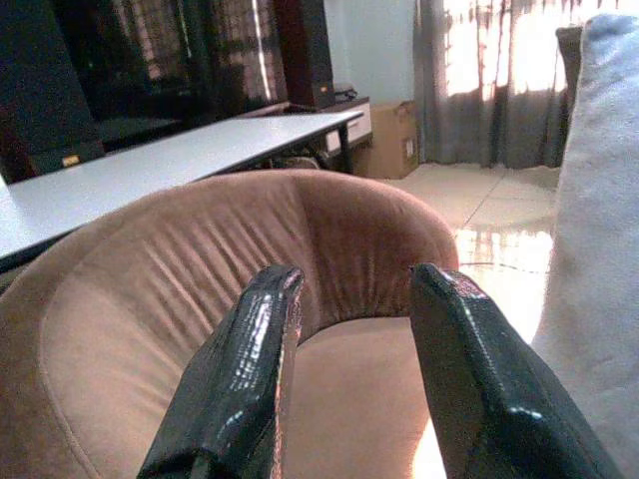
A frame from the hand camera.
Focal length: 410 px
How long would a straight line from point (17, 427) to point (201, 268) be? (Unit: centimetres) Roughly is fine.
35
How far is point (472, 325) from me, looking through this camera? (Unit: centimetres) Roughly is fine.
7
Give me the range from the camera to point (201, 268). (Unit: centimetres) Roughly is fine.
71
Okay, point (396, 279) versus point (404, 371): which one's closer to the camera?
point (404, 371)
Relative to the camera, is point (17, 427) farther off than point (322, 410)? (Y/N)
N.
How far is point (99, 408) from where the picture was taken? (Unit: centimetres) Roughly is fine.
44
